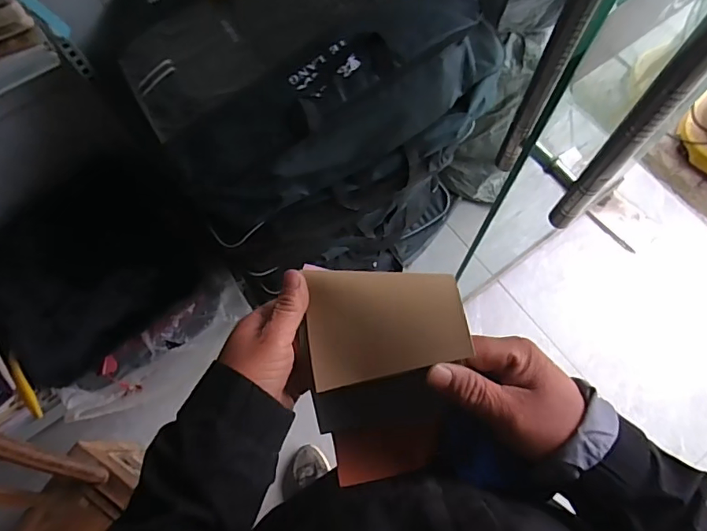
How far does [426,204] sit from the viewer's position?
1490 mm

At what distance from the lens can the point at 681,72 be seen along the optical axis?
0.478 meters

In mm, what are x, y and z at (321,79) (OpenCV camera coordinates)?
(-58, -335, 885)

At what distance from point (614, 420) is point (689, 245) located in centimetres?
160.3

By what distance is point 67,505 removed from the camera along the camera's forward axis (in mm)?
1154

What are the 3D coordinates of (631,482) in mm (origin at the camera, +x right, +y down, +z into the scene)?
(185, 145, 327)

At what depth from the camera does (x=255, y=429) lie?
0.354m

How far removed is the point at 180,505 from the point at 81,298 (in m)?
1.017

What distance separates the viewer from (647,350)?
5.057ft

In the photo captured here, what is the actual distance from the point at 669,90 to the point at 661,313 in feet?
4.368

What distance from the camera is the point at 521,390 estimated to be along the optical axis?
0.336 m

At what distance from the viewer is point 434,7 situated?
0.902 meters

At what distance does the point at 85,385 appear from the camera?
4.242ft

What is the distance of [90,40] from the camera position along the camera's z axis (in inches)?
41.53

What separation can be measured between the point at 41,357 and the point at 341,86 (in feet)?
3.123

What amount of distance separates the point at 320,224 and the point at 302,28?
1.461ft

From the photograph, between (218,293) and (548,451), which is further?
(218,293)

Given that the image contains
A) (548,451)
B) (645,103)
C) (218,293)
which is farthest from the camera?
(218,293)

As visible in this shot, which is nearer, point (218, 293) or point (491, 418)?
point (491, 418)

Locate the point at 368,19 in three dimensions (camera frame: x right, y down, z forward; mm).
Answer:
(27, -453, 903)

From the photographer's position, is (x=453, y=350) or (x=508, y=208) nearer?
(x=453, y=350)

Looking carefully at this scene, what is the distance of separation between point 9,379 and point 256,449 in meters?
1.128

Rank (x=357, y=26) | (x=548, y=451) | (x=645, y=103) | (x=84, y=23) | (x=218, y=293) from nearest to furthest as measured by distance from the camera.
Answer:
(x=548, y=451) → (x=645, y=103) → (x=357, y=26) → (x=84, y=23) → (x=218, y=293)
